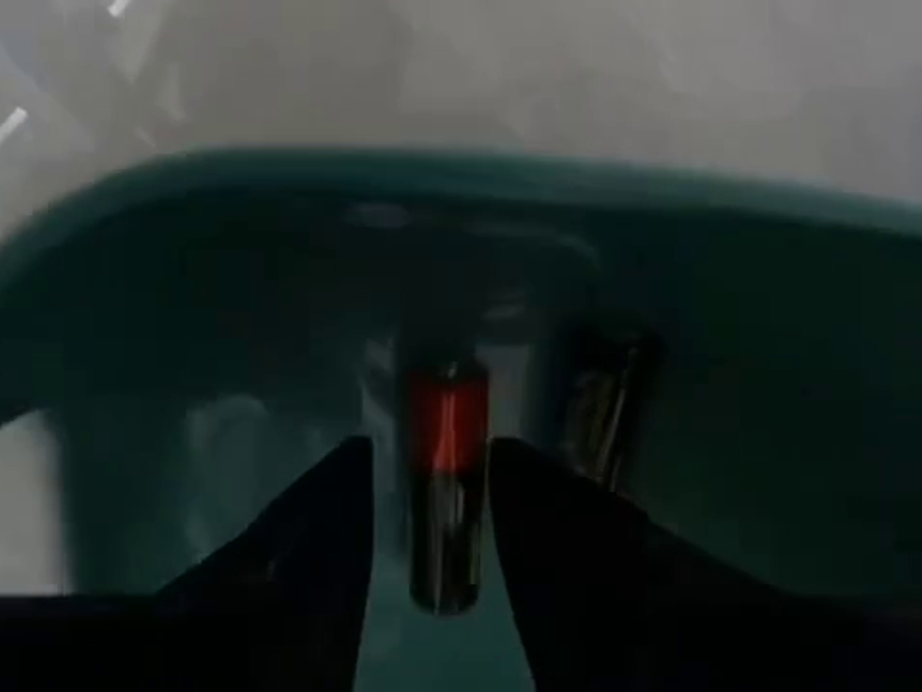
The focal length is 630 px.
Q: How should I move, left or right, to get my gripper in line with the teal bin at (143, 291)? Reply in plain English.
A: left
Q: Could you work out how far sideways the hand has to go to line up with the battery at (446, 483)? Reply in plain English.
A: My estimate is 0.2 centimeters right.
Q: How much higher or lower than the tool line is the battery at (446, 483), as seen by the wrist camera? Reply in plain English.
A: 0.6 centimeters down in the wrist view.
Q: How far forward along the tool axis does the teal bin at (143, 291) sit relative to the gripper's fingertips? Reply in plain English.
A: 0.9 centimeters along the approach axis.
